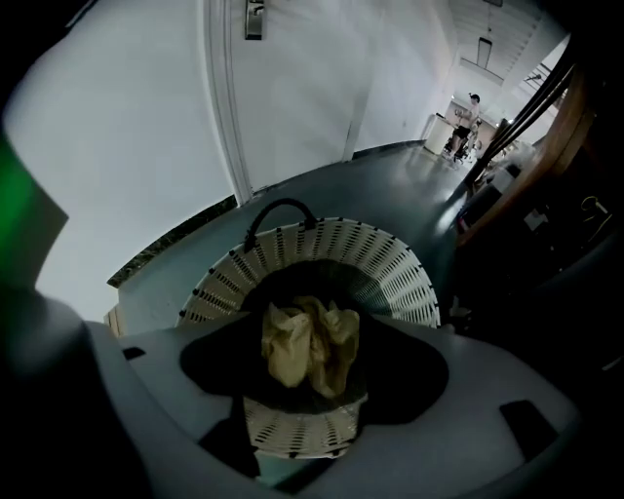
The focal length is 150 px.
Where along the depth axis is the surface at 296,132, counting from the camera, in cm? 74.9 cm.
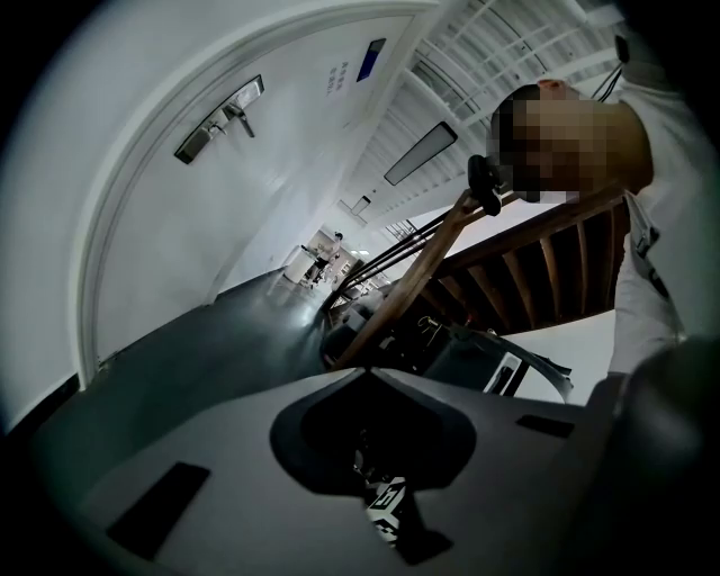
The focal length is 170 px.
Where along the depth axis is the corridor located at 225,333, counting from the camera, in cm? 98.7 cm.
